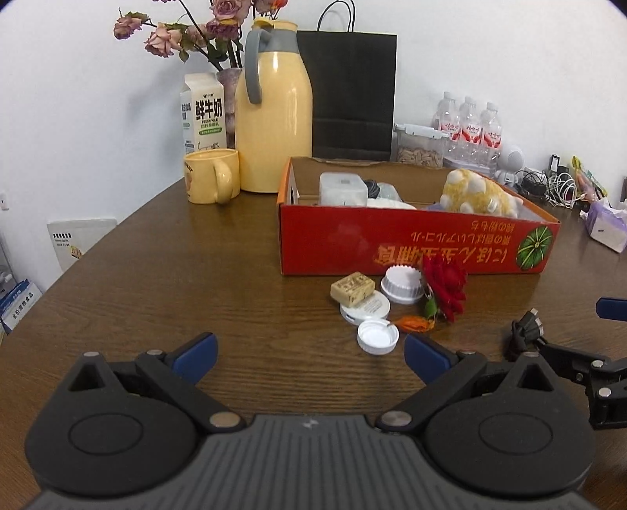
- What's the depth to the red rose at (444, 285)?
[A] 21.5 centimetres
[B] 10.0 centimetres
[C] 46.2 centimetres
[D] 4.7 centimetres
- A
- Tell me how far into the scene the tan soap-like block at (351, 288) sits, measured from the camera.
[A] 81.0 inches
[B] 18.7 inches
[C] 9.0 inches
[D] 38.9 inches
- C
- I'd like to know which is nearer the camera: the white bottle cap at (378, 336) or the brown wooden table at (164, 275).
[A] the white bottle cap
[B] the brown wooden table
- A
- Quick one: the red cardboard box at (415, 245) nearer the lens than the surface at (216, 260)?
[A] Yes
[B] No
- A
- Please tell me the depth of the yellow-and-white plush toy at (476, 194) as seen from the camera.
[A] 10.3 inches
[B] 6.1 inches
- A
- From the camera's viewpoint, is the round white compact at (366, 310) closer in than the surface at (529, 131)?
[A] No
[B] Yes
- B
